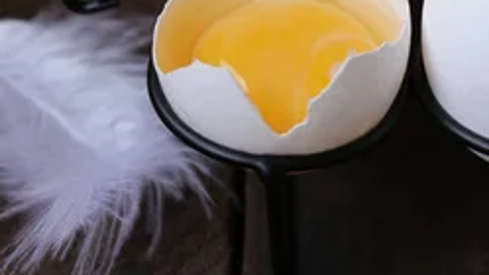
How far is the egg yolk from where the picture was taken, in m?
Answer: 0.457 meters
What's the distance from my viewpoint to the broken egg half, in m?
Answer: 0.457 meters
